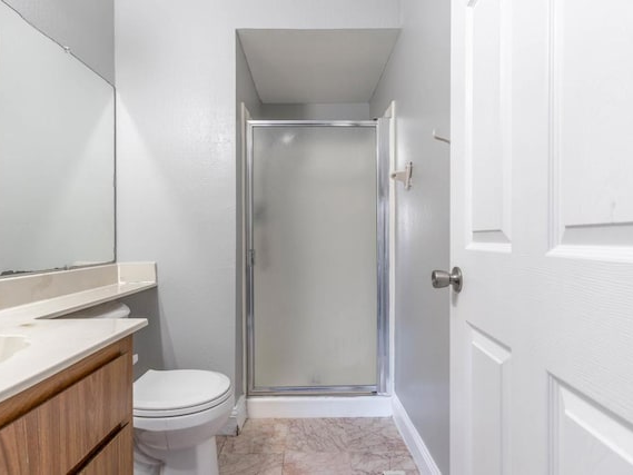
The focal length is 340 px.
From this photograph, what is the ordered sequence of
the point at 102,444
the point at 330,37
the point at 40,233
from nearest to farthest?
the point at 102,444
the point at 40,233
the point at 330,37

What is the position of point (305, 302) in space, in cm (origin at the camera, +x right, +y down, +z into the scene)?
(-7, 41, 220)

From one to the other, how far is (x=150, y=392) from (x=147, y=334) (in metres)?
0.62

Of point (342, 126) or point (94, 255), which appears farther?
point (342, 126)

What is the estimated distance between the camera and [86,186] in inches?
66.0

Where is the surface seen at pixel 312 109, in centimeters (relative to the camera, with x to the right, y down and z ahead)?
(-4, -119, 321)

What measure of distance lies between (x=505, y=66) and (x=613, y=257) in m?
0.41

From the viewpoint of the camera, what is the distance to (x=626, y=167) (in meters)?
0.39

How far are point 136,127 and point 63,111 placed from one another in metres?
0.38

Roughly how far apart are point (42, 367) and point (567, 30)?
1.02 metres

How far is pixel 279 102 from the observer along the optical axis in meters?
3.14

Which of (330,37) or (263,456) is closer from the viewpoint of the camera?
(263,456)

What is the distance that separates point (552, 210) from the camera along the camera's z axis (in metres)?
0.51

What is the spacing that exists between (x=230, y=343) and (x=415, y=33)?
1.85 m

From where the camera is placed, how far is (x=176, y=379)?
1.48 m

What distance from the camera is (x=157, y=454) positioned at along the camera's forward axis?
4.40 feet

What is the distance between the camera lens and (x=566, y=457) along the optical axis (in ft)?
1.57

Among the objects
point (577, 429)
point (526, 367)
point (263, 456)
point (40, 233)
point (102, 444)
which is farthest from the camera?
point (263, 456)

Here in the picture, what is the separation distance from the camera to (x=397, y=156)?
205 cm

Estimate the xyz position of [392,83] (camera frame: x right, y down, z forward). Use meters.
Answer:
(0.47, -0.96, 2.16)

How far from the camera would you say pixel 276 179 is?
218cm

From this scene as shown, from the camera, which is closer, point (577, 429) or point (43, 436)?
point (577, 429)

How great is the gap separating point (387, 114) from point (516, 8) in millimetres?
1680
